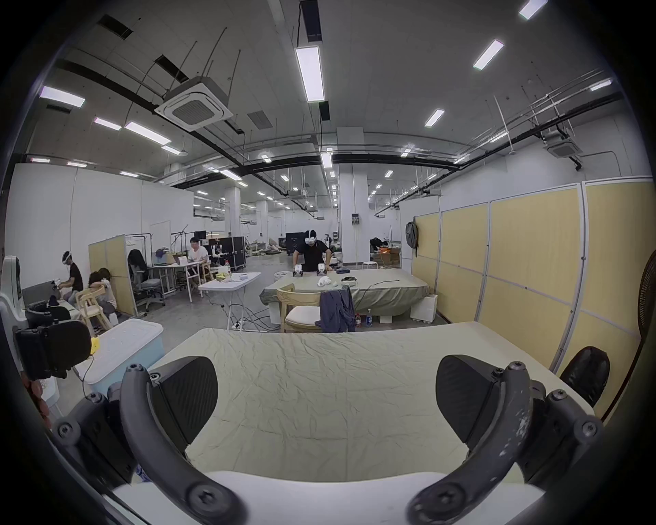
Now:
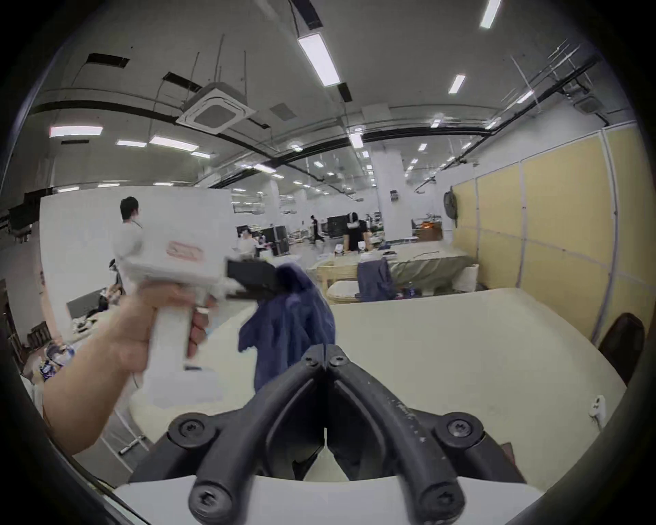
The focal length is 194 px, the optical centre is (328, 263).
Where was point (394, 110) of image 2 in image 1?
[367, 135]
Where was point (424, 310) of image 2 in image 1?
[388, 343]
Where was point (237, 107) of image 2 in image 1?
[217, 107]
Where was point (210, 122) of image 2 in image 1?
[187, 117]
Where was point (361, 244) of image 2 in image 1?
[321, 266]
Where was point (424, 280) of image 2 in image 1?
[383, 307]
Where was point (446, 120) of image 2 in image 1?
[416, 151]
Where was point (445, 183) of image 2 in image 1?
[408, 212]
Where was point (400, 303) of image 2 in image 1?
[363, 335]
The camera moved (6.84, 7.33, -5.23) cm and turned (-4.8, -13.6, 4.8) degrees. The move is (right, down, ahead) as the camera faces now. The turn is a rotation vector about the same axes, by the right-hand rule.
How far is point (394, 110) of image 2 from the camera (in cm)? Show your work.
Same point in image 1: (367, 135)
Lens distortion: too large to triangulate
Depth ≈ 567.5 cm
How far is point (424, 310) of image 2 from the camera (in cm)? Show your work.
Same point in image 1: (388, 343)
Lens distortion: too large to triangulate
Depth ≈ 96.7 cm
